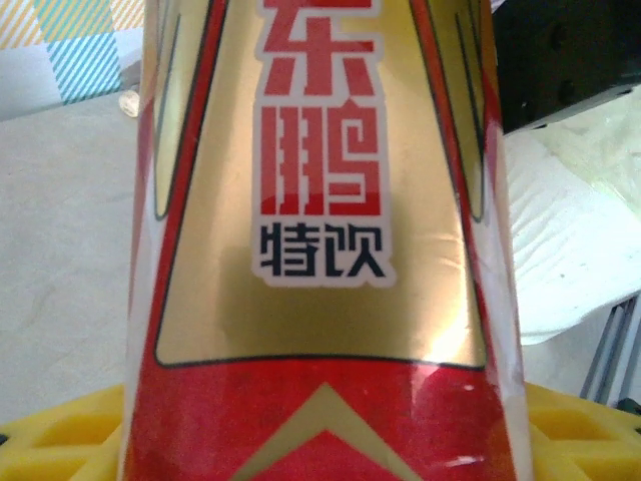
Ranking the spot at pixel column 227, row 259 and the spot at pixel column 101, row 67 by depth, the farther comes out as the spot at pixel column 101, row 67.
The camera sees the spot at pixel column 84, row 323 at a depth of 35 cm.
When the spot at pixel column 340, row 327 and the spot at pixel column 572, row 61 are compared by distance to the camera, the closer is the spot at pixel column 340, row 327.
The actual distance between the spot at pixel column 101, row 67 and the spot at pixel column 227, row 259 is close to 61 cm.
